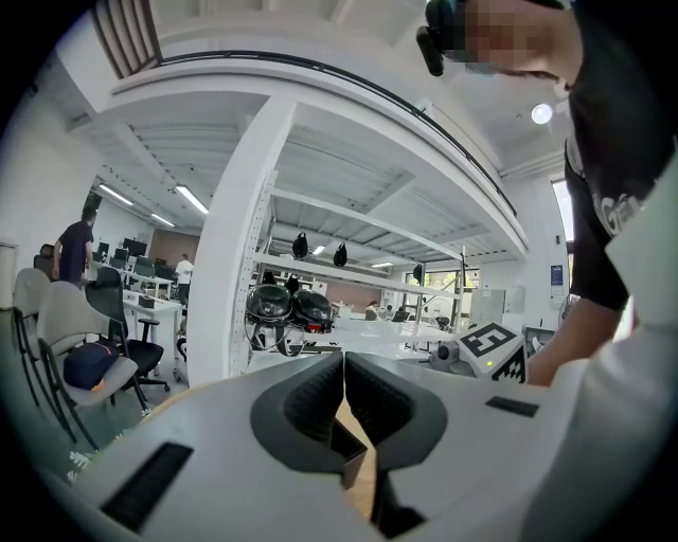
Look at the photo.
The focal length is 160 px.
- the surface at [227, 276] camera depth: 70cm
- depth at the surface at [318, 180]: 218cm
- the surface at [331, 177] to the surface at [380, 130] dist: 113cm
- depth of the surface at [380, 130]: 107cm
